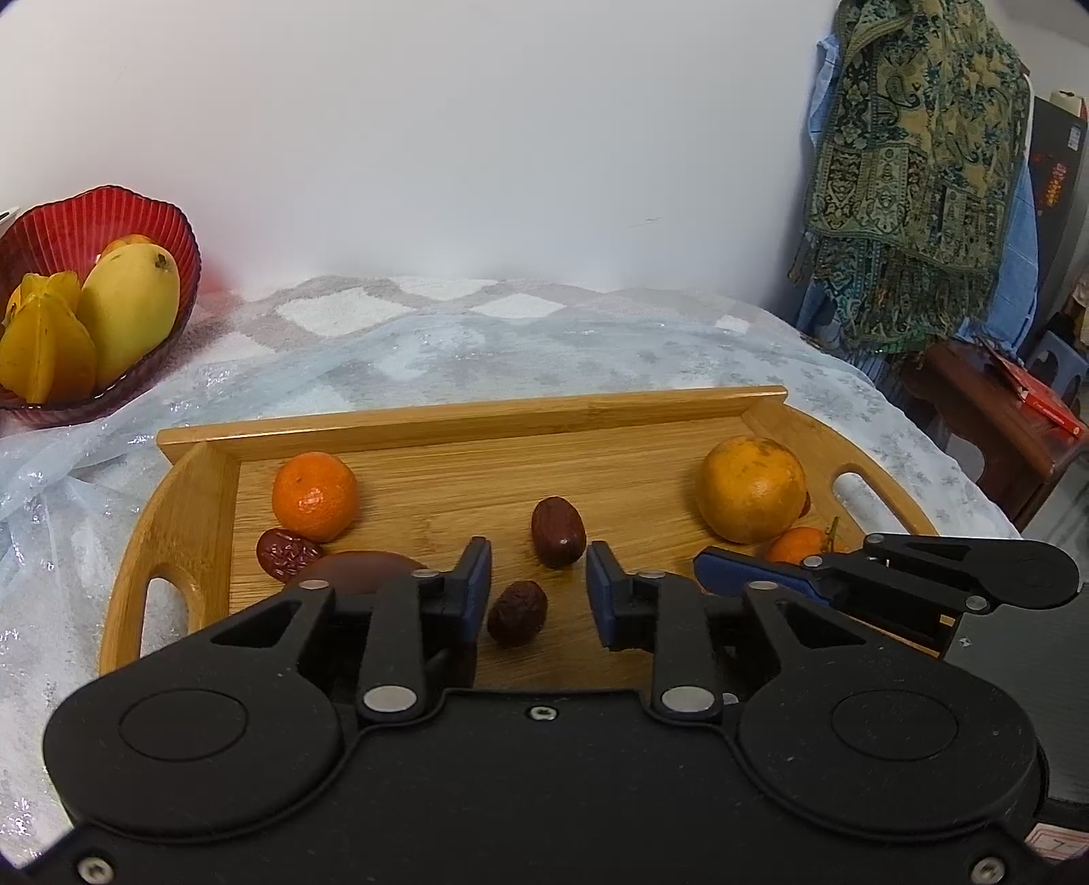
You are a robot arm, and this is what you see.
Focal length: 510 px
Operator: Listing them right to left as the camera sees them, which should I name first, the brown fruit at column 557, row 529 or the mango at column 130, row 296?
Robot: the brown fruit
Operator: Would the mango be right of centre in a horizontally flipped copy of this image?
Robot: yes
